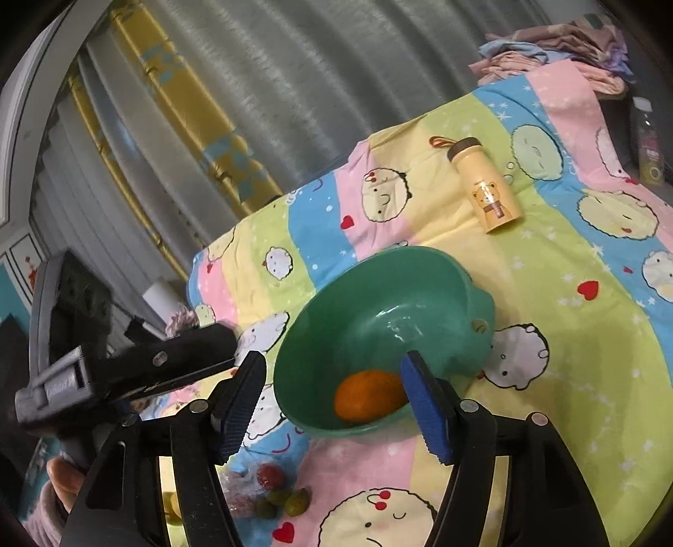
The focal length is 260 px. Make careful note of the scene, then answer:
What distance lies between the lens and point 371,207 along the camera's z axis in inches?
16.86

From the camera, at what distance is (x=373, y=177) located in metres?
0.411

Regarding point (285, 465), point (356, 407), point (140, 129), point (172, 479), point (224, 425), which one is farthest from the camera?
point (140, 129)

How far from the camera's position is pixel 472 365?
0.143 metres

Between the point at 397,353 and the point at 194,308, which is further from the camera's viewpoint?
the point at 194,308

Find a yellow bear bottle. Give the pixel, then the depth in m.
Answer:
(488, 189), 0.293 m

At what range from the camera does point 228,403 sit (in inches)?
2.94

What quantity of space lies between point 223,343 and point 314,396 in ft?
0.583

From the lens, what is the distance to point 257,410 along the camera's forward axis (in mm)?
339

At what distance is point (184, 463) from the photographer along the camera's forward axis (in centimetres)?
4.7

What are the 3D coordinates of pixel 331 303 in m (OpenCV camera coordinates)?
(-0.004, 0.019, 0.320)

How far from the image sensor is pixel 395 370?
0.848 ft

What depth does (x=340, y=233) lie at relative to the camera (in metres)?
0.478

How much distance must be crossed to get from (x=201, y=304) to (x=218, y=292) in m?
0.095

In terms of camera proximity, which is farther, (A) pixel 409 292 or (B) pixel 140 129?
(B) pixel 140 129

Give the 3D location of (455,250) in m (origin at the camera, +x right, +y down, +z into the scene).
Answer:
(0.182, -0.056, 0.358)

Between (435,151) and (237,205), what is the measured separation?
2.673 ft

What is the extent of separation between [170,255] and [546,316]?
1.399 m
